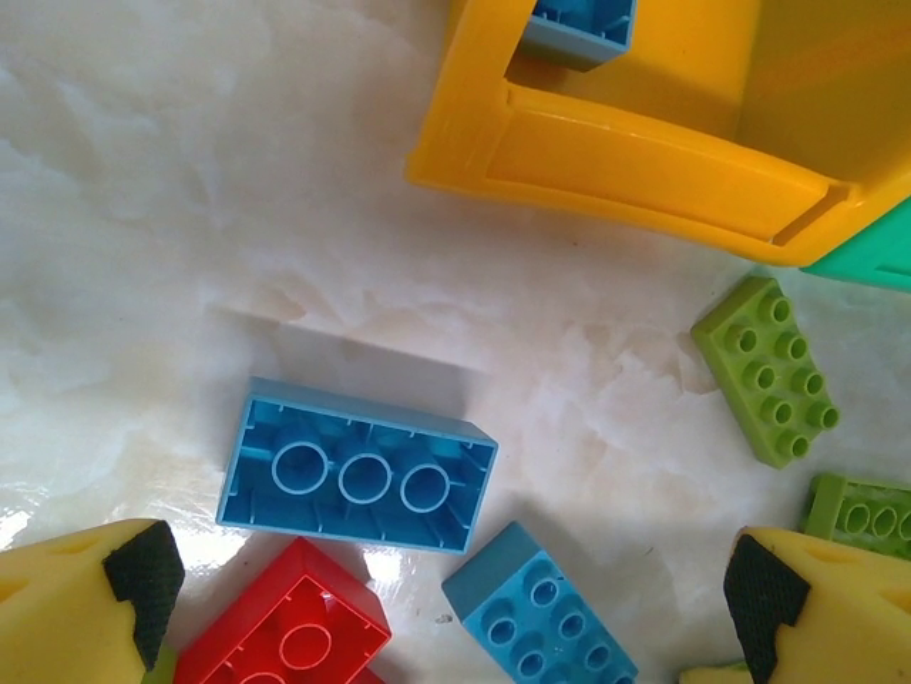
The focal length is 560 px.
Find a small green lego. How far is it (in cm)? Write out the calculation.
Location: (755, 348)
Endpoints: (724, 394), (807, 350)
Span in pixels = sqrt((807 - 724)^2 + (394 - 350)^2) = 94 px
Physical span ≈ 3.1 cm
Depth = focal length * physical span / span in pixels = 560 * 3.1 / 94 = 18.5 cm
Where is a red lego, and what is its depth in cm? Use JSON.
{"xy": [305, 626], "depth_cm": 14.0}
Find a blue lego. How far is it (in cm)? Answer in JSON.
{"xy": [333, 466], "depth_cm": 14.0}
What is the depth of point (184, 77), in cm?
13.1
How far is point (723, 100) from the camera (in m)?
0.17
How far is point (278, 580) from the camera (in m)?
0.14
